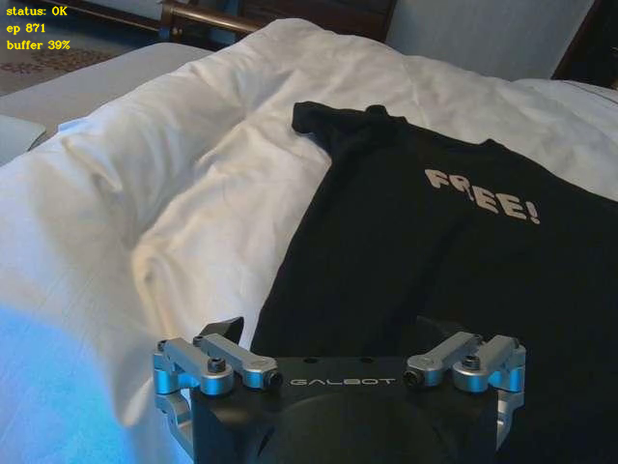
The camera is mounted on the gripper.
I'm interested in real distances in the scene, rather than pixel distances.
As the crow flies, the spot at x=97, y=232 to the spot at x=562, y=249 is 19.1 inches.
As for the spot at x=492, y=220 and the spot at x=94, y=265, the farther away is the spot at x=492, y=220.
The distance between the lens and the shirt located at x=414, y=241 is 15.4 inches.
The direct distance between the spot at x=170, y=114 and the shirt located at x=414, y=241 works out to 12.1 inches.
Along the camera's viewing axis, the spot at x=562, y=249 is 17.5 inches out.
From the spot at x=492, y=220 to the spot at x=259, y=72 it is 19.9 inches.
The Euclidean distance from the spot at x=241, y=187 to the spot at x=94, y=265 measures 7.8 inches.
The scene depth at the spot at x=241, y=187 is 16.8 inches.
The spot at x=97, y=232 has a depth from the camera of 11.1 inches.
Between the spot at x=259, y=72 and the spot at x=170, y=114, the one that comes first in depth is the spot at x=170, y=114.
